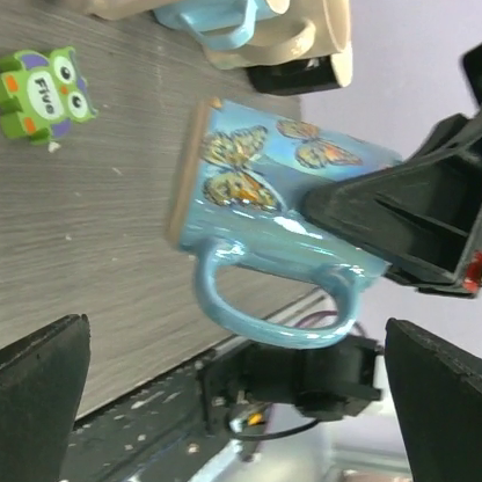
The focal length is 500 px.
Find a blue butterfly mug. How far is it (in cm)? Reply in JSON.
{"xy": [260, 158], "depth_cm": 23.2}
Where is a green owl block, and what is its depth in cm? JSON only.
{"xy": [37, 90], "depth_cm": 30.8}
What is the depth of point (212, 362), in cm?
51.4
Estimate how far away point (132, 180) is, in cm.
41.7
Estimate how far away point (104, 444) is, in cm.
38.0
